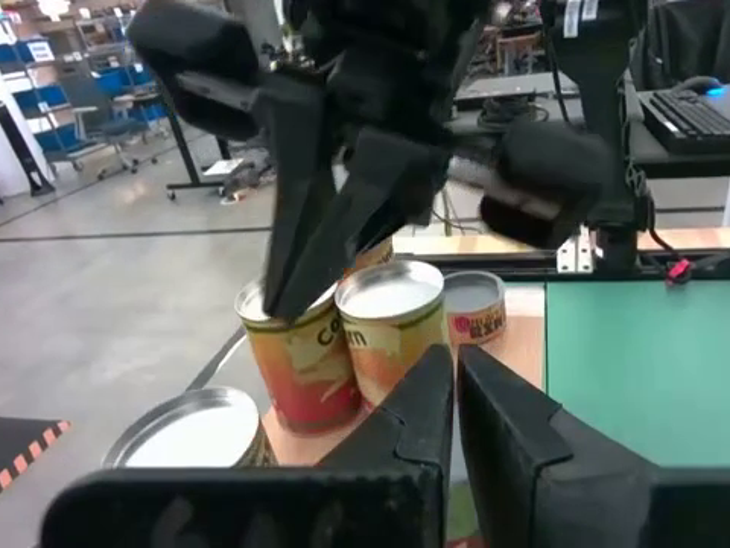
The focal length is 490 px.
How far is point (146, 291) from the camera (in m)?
2.825
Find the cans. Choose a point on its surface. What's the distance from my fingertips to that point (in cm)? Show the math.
Where the fingertips would meet: pixel (454, 364), depth ≈ 11.0 cm
Cans: pixel (393, 323), depth ≈ 27.7 cm
Ahead = object depth − fingertip depth = 27.7 − 11.0 = 16.7 cm
Right of the fingertips ≈ -1.9 cm
Down from the fingertips ≈ 0.6 cm
Straight-line distance = √(ahead² + right² + down²) = √(16.7² + (-1.9)² + 0.6²) = 16.8 cm
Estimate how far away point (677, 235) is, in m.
0.784
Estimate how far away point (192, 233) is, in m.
3.511
